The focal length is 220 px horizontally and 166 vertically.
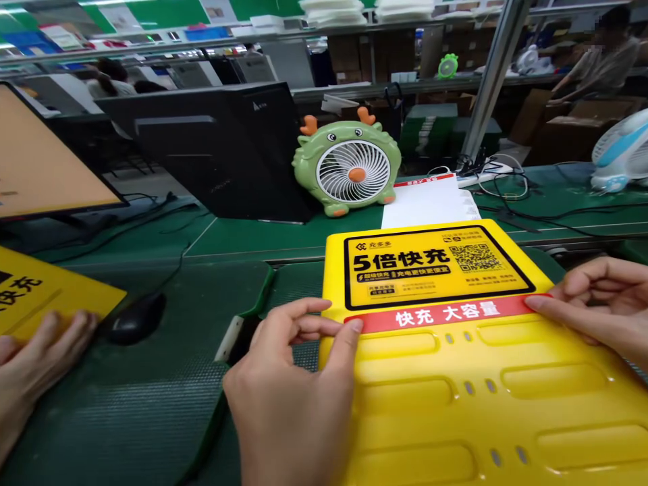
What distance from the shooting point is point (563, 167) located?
2.023ft

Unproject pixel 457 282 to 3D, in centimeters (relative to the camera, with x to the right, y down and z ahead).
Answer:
(13.2, 5.3, 19.5)

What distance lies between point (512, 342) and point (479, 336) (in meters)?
0.023

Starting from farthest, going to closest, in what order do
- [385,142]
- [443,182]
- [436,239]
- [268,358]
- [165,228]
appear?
[165,228] → [443,182] → [385,142] → [436,239] → [268,358]

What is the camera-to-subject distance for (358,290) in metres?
0.220

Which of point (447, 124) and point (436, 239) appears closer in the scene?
point (436, 239)

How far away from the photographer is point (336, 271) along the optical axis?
0.813 ft

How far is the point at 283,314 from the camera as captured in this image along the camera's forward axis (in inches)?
6.18

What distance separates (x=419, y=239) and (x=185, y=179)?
0.591 metres

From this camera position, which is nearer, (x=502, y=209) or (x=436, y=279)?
(x=436, y=279)

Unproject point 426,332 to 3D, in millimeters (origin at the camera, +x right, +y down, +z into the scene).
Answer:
(84, 100, 167)

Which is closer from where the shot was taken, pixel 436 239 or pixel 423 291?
pixel 423 291

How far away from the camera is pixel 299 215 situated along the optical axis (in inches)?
23.40

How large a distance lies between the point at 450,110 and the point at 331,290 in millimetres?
2290

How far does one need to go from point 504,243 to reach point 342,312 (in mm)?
213

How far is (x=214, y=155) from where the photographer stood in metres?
0.515

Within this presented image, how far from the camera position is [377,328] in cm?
18.0

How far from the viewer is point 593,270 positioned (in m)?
0.124

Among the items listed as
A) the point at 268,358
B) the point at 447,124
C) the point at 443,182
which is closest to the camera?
the point at 268,358

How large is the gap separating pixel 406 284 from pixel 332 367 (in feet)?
0.375

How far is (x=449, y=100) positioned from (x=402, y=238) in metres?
2.514

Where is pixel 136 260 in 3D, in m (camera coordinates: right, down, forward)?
(-0.412, 0.052, 0.603)

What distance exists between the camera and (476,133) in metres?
0.559
